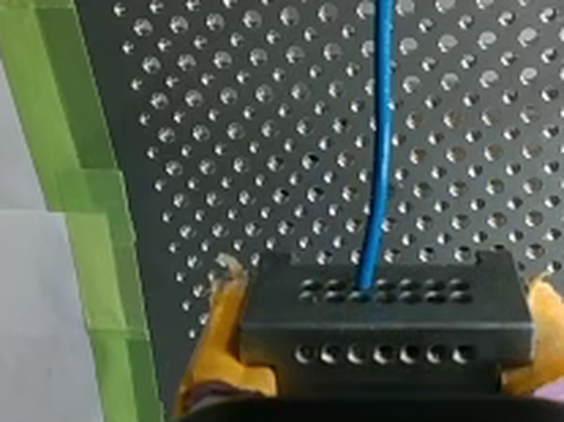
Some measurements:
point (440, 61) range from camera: 414 millimetres
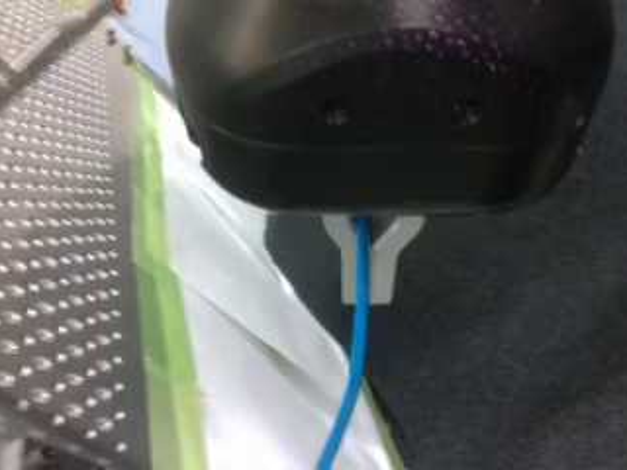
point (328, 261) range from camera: 879 millimetres
